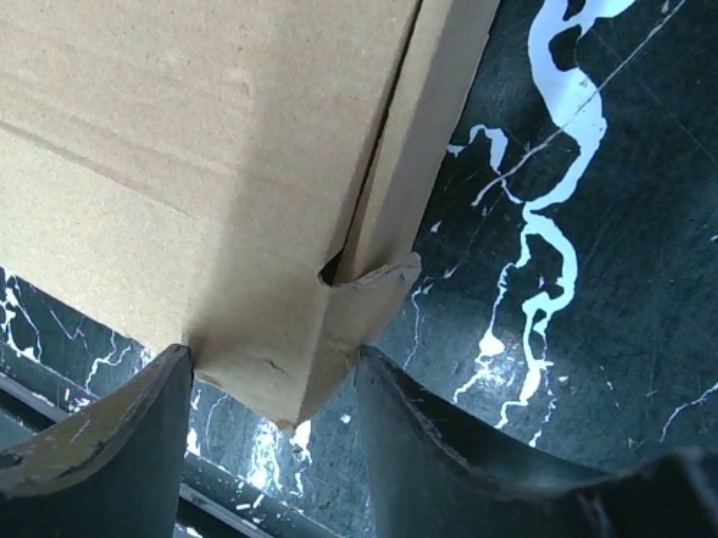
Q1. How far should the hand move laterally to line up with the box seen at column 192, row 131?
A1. 18 mm left, more or less.

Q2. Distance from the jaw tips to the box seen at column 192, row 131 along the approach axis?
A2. Estimated 23 mm.

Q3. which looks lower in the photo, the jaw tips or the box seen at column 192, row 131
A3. In the photo, the jaw tips appear lower than the box seen at column 192, row 131.

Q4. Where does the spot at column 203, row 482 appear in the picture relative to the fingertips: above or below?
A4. In the picture, the spot at column 203, row 482 is below the fingertips.

